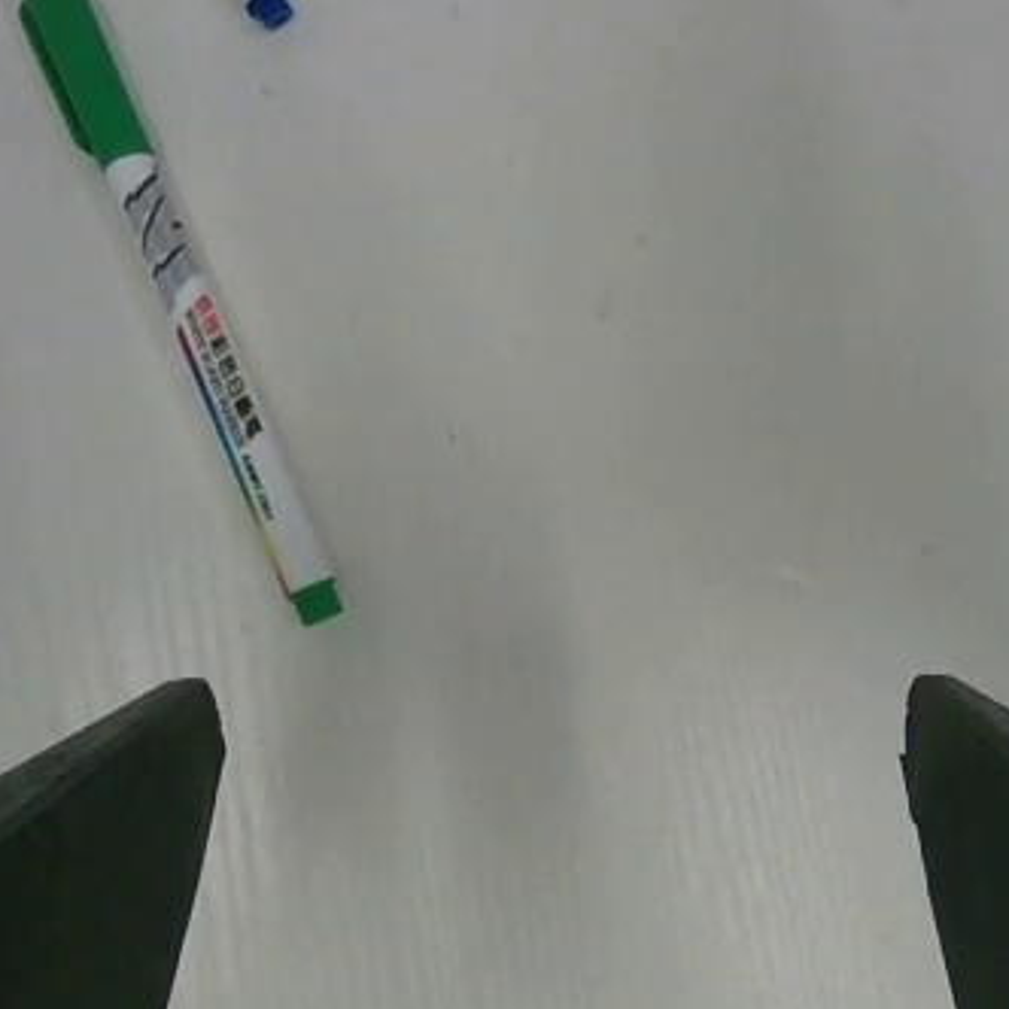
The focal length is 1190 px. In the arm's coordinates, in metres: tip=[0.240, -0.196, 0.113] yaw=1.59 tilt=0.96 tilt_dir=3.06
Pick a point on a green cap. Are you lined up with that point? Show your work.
Green cap: at (80, 56)
Spot straight below the gripper: (492, 683)
Error right in the picture: about -0.083 m
Error up in the picture: about 0.125 m
Picture right, in the arm's axes = (cos(yaw), sin(yaw)) = (cos(1.59), sin(1.59)) = (-0.019, 1.000)
Picture up, in the arm's axes = (-sin(yaw), cos(yaw)) = (-1.000, -0.019)
Move = error right * picture right + error up * picture up = -0.083 * (-0.019, 1.000) + 0.125 * (-1.000, -0.019) = (-0.123, -0.085) m
Goal = tip + move = (0.240, -0.196) + (-0.123, -0.085) = (0.117, -0.281) m
Length of the move = sqrt((-0.123)^2 + (-0.085)^2) = 0.150 m
Lined up (within 0.02 m)? 0.150 >= 0.02, so no
